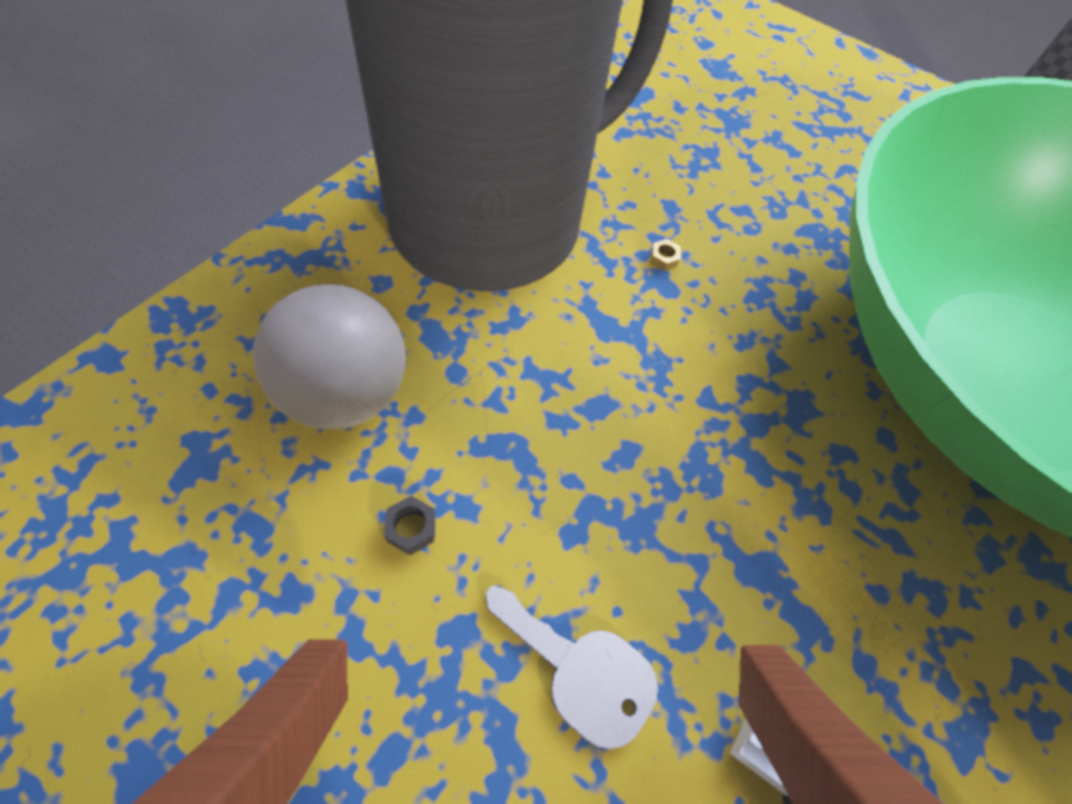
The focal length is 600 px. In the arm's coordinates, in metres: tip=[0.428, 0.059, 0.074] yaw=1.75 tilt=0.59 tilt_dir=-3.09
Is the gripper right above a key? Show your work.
Key: at (587, 675)
Where the gripper would land: (534, 683)
Error right in the picture: about 0.013 m
Error up in the picture: about 0.002 m
Picture right, in the arm's axes = (cos(yaw), sin(yaw)) = (cos(1.75), sin(1.75)) = (-0.178, 0.984)
Picture up, in the arm's axes = (-sin(yaw), cos(yaw)) = (-0.984, -0.178)
Move = error right * picture right + error up * picture up = 0.013 * (-0.178, 0.984) + 0.002 * (-0.984, -0.178) = (-0.004, 0.012) m
Target = tip + move = (0.428, 0.059) + (-0.004, 0.012) = (0.424, 0.071) m
Length of the move = sqrt((-0.004)^2 + 0.012^2) = 0.013 m
Lined up (within 0.02 m)? 0.013 < 0.02, so yes
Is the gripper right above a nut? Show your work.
Nut: at (399, 513)
Where the gripper would land: (534, 683)
Error right in the picture: about -0.037 m
Error up in the picture: about 0.040 m
Picture right, in the arm's axes = (cos(yaw), sin(yaw)) = (cos(1.75), sin(1.75)) = (-0.178, 0.984)
Picture up, in the arm's axes = (-sin(yaw), cos(yaw)) = (-0.984, -0.178)
Move = error right * picture right + error up * picture up = -0.037 * (-0.178, 0.984) + 0.040 * (-0.984, -0.178) = (-0.033, -0.044) m
Target = tip + move = (0.428, 0.059) + (-0.033, -0.044) = (0.395, 0.015) m
Length of the move = sqrt((-0.033)^2 + (-0.044)^2) = 0.055 m
Lined up (within 0.02 m)? 0.055 >= 0.02, so no
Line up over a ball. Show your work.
Ball: at (329, 357)
Where the gripper would land: (534, 683)
Error right in the picture: about -0.055 m
Error up in the picture: about 0.069 m
Picture right, in the arm's axes = (cos(yaw), sin(yaw)) = (cos(1.75), sin(1.75)) = (-0.178, 0.984)
Picture up, in the arm's axes = (-sin(yaw), cos(yaw)) = (-0.984, -0.178)
Move = error right * picture right + error up * picture up = -0.055 * (-0.178, 0.984) + 0.069 * (-0.984, -0.178) = (-0.058, -0.066) m
Target = tip + move = (0.428, 0.059) + (-0.058, -0.066) = (0.370, -0.007) m
Length of the move = sqrt((-0.058)^2 + (-0.066)^2) = 0.088 m
Already lined up (within 0.02 m)? 0.088 >= 0.02, so no
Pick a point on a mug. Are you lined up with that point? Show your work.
Mug: at (493, 124)
Where the gripper would land: (534, 683)
Error right in the picture: about -0.017 m
Error up in the picture: about 0.123 m
Picture right, in the arm's axes = (cos(yaw), sin(yaw)) = (cos(1.75), sin(1.75)) = (-0.178, 0.984)
Picture up, in the arm's axes = (-sin(yaw), cos(yaw)) = (-0.984, -0.178)
Move = error right * picture right + error up * picture up = -0.017 * (-0.178, 0.984) + 0.123 * (-0.984, -0.178) = (-0.118, -0.039) m
Target = tip + move = (0.428, 0.059) + (-0.118, -0.039) = (0.310, 0.020) m
Length of the move = sqrt((-0.118)^2 + (-0.039)^2) = 0.124 m
Lined up (within 0.02 m)? 0.124 >= 0.02, so no
